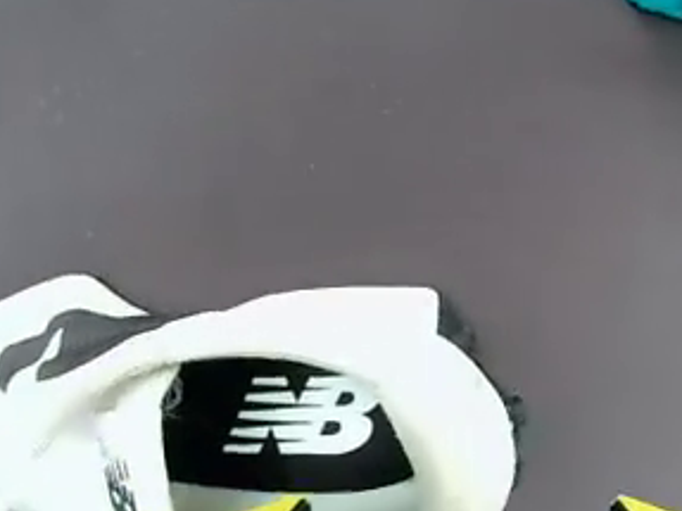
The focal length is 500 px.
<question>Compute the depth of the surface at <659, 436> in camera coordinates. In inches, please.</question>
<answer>The surface at <659, 436> has a depth from the camera of 7.4in.</answer>
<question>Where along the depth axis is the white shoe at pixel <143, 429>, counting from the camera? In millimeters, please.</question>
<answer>The white shoe at pixel <143, 429> sits 113mm from the camera.</answer>
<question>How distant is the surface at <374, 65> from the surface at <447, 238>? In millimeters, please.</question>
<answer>The surface at <374, 65> lies at a distance from the surface at <447, 238> of about 83mm.</answer>
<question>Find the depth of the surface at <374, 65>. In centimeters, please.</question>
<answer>Looking through the camera, the surface at <374, 65> is about 20.8cm away.</answer>
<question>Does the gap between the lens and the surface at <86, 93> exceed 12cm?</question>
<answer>yes</answer>
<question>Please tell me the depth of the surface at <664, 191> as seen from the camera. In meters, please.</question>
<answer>The camera sees the surface at <664, 191> at a depth of 0.194m.</answer>
